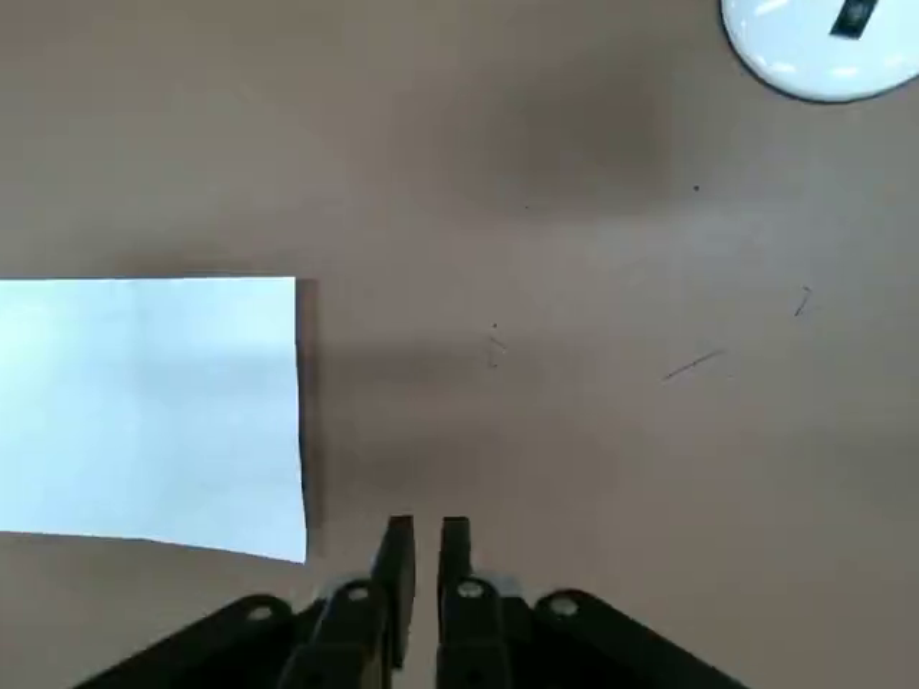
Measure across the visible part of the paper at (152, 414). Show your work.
Actual size ≈ 20.3 cm
Edges: (152, 280), (152, 538)
Apparent size = 538 − 280 = 258 px
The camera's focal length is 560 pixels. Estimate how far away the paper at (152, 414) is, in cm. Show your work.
Distance = focal length × actual size ÷ apparent size = 560 × 20.3 ÷ 258 = 44.1 cm
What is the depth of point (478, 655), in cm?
8.2
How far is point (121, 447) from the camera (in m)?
0.432
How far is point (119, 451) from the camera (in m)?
0.433
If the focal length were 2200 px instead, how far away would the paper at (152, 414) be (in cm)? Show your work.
Distance = focal length × actual size ÷ apparent size = 2200 × 20.3 ÷ 258 = 173.1 cm
